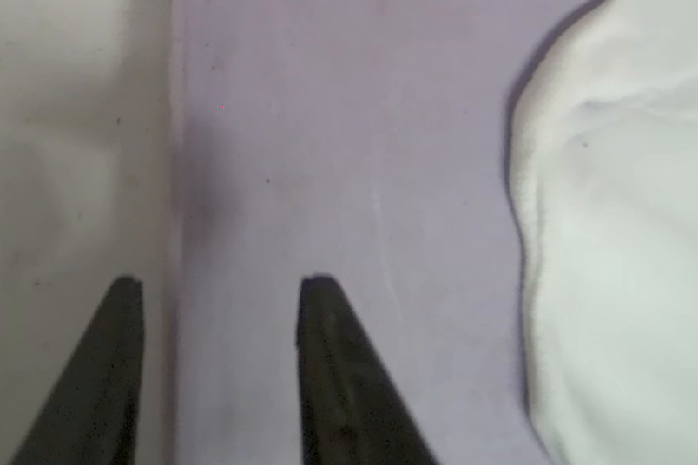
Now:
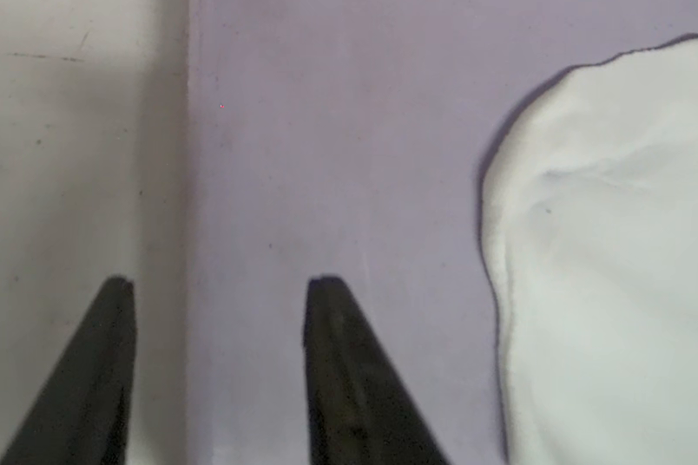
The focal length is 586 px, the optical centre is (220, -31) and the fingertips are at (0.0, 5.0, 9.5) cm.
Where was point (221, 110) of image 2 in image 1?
[212, 27]
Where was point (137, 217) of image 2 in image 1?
[115, 147]
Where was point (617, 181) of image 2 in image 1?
[664, 113]
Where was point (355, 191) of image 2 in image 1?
[367, 121]
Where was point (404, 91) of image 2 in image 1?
[427, 9]
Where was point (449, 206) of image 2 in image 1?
[473, 139]
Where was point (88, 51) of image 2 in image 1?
out of view
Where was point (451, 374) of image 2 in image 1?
[470, 321]
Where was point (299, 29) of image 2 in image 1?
out of view
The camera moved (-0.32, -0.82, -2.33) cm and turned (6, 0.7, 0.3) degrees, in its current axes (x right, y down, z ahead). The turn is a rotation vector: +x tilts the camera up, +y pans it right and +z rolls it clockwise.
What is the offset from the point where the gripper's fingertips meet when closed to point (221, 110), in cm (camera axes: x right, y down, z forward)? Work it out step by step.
Match in image 1: (212, 27)
Lens distortion: small, but non-square pixels can throw off triangulation
Estimated depth: about 14.8 cm
Right of the camera: about 0.0 cm
Down from the camera: about 3.3 cm
From the fingertips = (right, down, depth) - fingertips = (0.0, 3.3, 14.8) - (0.0, 5.0, 9.5) = (0.0, -1.7, 5.3) cm
Between the fingers? no
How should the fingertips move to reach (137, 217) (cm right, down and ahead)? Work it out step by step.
Match in image 1: (115, 147)
Lens distortion: small
Without the rotation = (115, 147) rotated by (-6, -0.7, -0.3) degrees = (105, 218)
Parallax in x = 105 - 137 = -32 px
Pixels from centre = 105 - 220 = -115 px
Depth = (focal length * move right - pixels from centre * move ahead) / parallax = (586 * (-0.32) - (-115) * (-2.33)) / (-32) = (-187.52 - 267.95) / (-32) = -455.47 / (-32) = 14.2 cm
Right of the camera: about -2.0 cm
Down from the camera: about 5.6 cm
From the fingertips = (right, down, depth) - fingertips = (-2.0, 5.6, 14.2) - (0.0, 5.0, 9.5) = (-2.0, 0.6, 4.7) cm
Between the fingers? no
